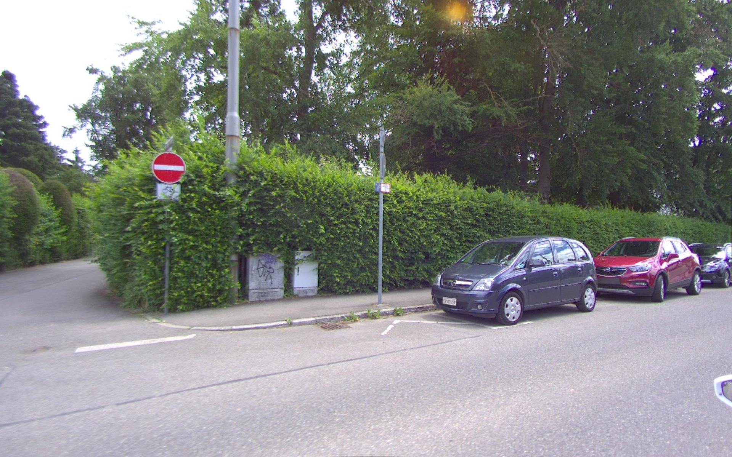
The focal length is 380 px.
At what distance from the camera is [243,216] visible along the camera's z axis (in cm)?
818

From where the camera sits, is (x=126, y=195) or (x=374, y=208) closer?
(x=126, y=195)

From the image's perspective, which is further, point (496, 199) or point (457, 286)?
point (496, 199)

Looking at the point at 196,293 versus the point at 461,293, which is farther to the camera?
the point at 196,293

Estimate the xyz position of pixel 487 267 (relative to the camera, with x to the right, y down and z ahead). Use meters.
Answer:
(2.15, 0.64, 6.77)

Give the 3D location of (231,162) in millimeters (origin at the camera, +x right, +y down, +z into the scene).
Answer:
(-2952, -1436, 8091)

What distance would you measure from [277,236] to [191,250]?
1777 mm

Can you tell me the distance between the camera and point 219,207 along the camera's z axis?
7985 millimetres

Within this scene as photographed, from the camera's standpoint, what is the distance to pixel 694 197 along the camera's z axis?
2293 centimetres

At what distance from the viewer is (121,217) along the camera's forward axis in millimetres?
7859

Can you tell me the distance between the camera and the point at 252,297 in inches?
327

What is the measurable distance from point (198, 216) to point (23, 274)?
866 cm

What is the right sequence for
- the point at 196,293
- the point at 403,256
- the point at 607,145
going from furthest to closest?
the point at 607,145
the point at 403,256
the point at 196,293

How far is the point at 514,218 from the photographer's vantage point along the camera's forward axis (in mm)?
12514

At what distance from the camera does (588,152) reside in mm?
18268

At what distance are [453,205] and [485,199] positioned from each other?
1576 mm

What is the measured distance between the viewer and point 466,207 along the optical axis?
11422 millimetres

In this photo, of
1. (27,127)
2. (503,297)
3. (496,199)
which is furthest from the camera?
(27,127)

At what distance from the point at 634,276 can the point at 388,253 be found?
6.29m

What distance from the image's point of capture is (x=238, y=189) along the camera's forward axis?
8.15 meters

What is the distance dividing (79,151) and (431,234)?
65.1m

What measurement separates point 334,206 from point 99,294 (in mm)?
5820

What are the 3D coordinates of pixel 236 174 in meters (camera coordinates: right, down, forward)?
(-2.88, -1.19, 8.17)
